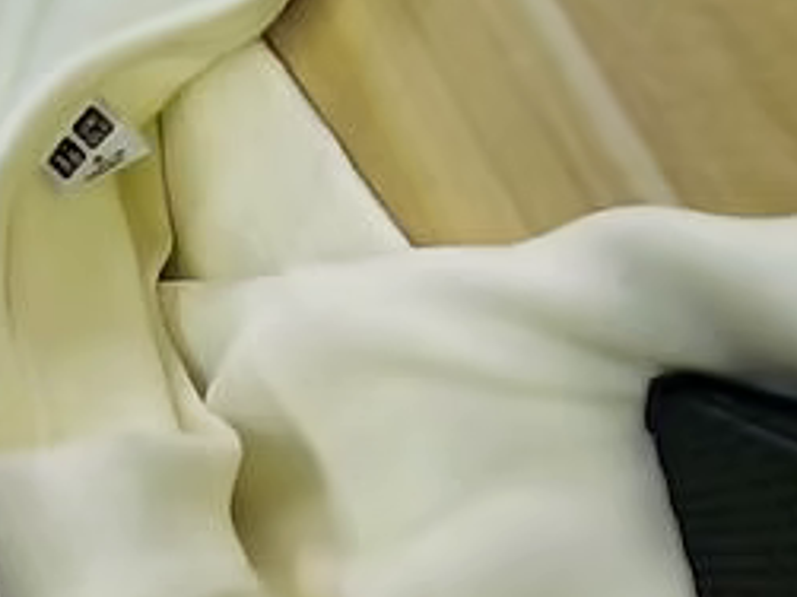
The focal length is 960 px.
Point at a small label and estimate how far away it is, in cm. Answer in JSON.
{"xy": [100, 144], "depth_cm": 14.3}
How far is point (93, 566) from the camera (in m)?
0.099
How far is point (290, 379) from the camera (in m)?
0.120
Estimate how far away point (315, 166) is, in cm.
13.2
